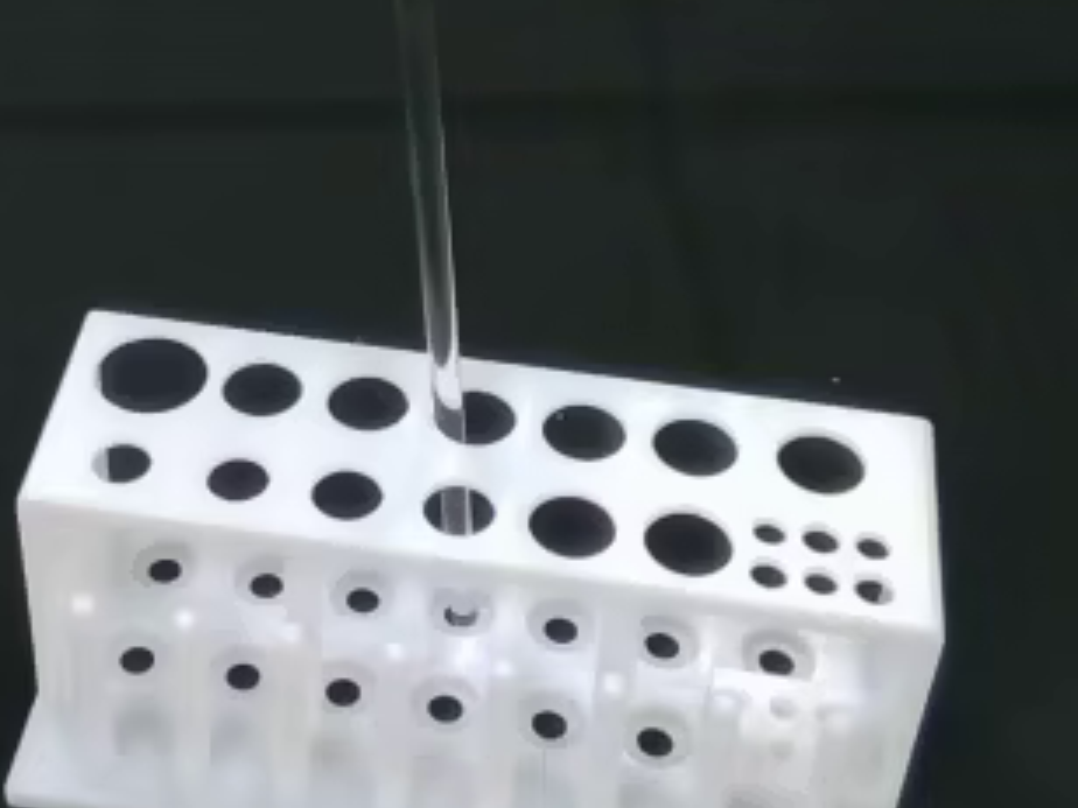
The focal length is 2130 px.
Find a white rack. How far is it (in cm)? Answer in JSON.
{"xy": [474, 645], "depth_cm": 54.1}
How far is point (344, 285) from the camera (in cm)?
72.4
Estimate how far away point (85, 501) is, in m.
0.538
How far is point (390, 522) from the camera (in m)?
0.531
